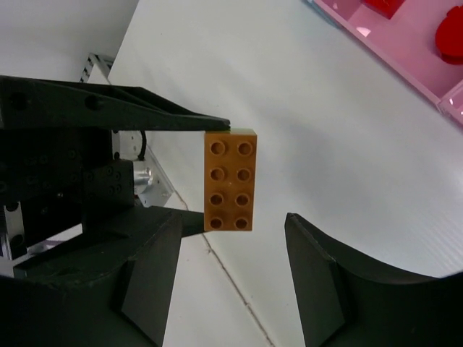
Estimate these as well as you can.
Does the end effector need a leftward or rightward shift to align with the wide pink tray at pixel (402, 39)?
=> Right.
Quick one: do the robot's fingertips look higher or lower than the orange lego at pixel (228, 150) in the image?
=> Lower.
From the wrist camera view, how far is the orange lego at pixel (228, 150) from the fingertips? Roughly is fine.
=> Around 43mm.
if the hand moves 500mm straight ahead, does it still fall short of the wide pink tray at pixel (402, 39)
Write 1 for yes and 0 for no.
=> 0
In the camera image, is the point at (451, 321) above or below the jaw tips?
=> Below.
